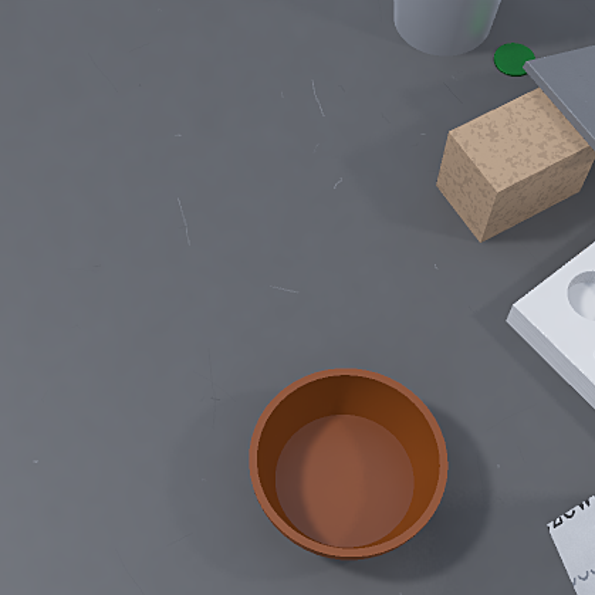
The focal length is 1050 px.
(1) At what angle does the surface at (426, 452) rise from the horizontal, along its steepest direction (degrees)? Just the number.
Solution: 75
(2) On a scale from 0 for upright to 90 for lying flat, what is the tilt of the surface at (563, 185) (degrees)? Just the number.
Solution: 0
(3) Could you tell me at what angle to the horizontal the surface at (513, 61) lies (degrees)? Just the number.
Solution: 0
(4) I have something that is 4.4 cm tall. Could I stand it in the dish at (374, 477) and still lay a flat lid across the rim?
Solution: Nope
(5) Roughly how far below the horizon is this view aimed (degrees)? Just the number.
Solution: 62
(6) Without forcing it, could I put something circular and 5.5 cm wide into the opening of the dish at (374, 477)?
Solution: Yep
